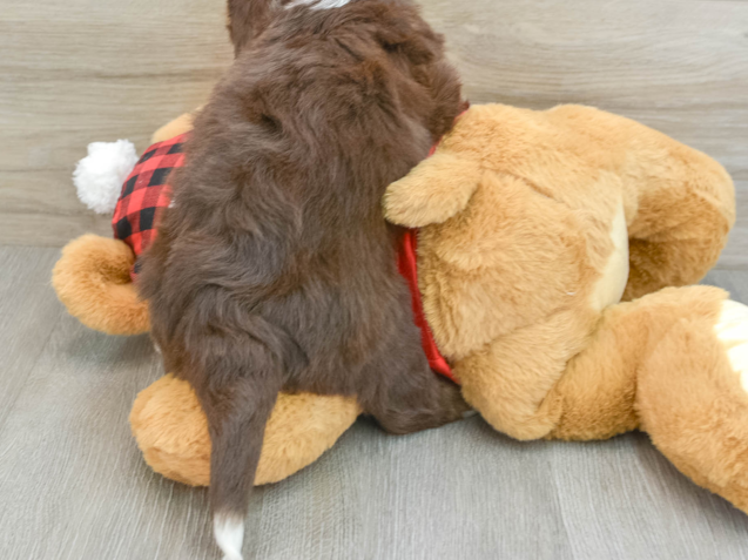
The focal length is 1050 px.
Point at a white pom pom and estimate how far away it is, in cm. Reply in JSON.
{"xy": [103, 173], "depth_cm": 61.1}
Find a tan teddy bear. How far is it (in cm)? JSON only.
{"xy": [553, 316], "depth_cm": 49.7}
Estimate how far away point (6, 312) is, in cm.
62.8
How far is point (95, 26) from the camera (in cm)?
62.5
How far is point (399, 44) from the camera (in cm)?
48.0
